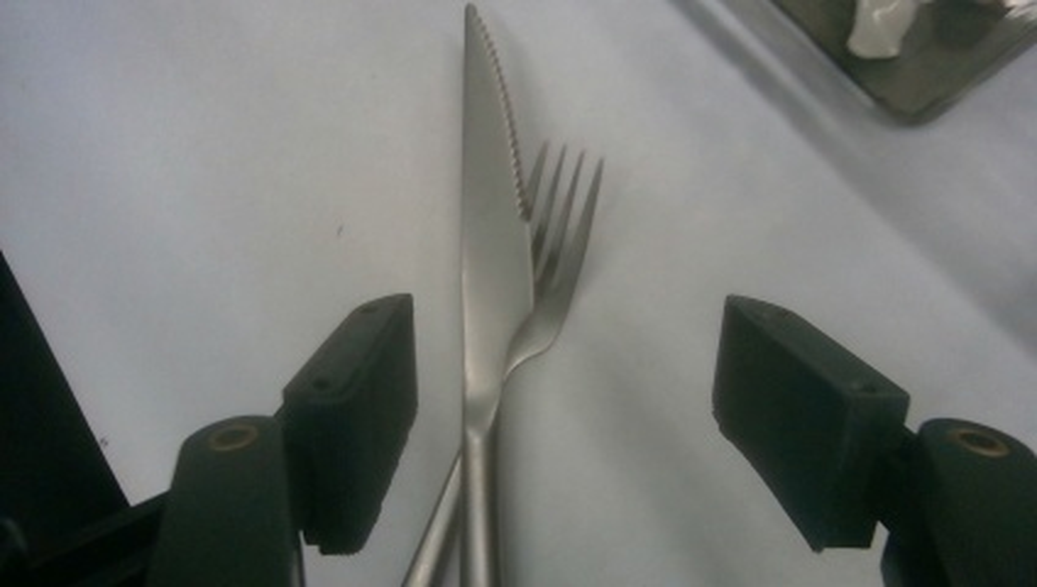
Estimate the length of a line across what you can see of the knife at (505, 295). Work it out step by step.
Real size ~ 2.0 cm
Edges: (463, 295), (531, 295)
Apparent size = 531 - 463 = 68 px
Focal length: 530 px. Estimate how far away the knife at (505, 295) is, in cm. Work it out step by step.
Distance from the camera = focal length * real size / apparent size = 530 * 2.0 / 68 = 15.6 cm
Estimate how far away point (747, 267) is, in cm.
15.9
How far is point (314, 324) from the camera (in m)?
0.170
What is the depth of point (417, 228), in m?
0.172
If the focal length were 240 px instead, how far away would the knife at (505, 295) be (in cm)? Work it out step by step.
Distance from the camera = focal length * real size / apparent size = 240 * 2.0 / 68 = 7.1 cm
